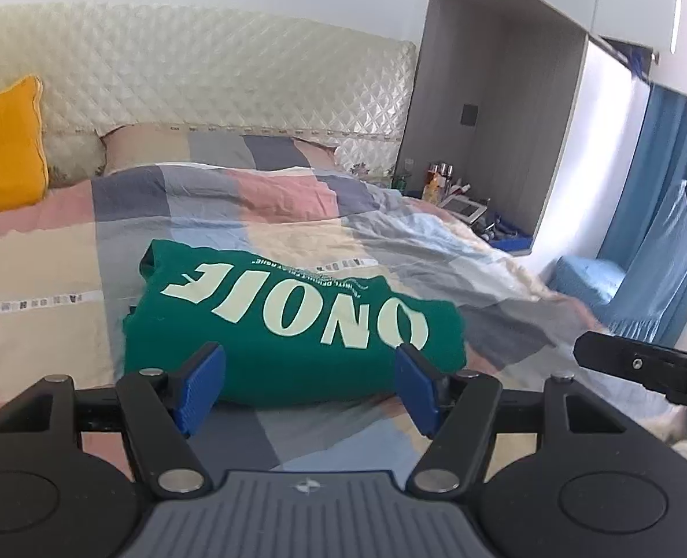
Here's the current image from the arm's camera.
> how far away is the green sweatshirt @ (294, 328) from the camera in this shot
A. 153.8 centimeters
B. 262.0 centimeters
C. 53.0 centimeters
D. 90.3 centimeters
C
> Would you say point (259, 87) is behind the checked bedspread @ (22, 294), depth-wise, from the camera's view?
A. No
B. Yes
B
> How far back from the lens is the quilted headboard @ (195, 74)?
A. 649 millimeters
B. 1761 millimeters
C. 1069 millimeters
C
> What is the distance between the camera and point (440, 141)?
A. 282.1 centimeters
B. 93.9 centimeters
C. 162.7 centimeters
C
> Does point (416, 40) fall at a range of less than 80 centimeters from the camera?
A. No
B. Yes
A
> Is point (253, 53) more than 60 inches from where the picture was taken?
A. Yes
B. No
B
